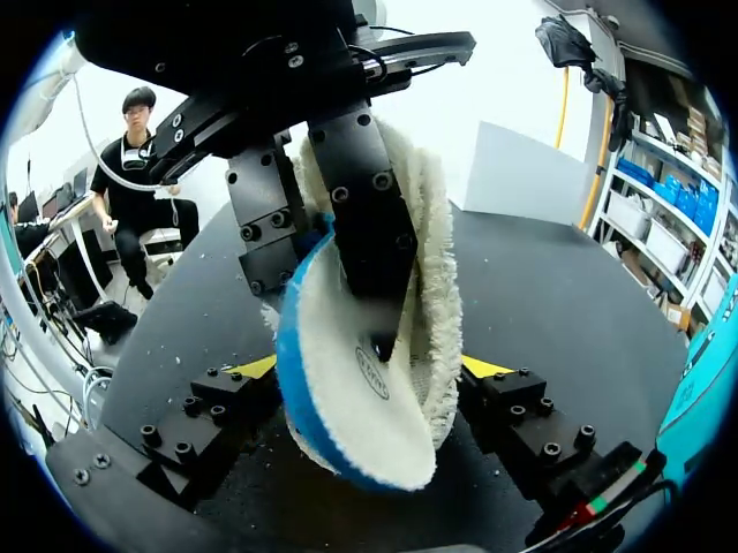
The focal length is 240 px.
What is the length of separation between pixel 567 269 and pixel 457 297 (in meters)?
0.257

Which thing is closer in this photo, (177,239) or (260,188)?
(260,188)

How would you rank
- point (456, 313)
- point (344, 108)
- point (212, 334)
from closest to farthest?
point (344, 108) < point (456, 313) < point (212, 334)

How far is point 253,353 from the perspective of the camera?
12.5 centimetres

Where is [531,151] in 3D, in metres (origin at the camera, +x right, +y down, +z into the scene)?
(0.250, -0.190, 0.284)

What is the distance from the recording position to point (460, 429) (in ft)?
0.320

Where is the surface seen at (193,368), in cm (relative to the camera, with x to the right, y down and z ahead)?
(-10.5, 5.6, 10.8)

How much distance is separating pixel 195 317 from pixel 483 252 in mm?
272

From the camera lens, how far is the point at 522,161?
0.968ft

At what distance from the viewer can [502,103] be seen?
1.117 metres

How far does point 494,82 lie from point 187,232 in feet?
6.662

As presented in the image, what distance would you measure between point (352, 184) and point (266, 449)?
0.116m

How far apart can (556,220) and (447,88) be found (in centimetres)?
124.1

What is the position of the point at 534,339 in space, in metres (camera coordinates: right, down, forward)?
(0.122, 0.049, 0.146)

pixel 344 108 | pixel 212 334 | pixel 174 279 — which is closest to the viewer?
pixel 344 108

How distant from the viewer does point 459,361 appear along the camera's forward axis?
3.44 inches

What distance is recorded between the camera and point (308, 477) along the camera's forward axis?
0.246 feet

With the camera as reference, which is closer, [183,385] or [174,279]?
[183,385]

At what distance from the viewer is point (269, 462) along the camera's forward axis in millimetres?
78

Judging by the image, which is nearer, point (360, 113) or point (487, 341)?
point (360, 113)

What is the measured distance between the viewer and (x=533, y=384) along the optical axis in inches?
2.38

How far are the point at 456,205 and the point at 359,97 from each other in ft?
1.075

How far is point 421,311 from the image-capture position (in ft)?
0.316
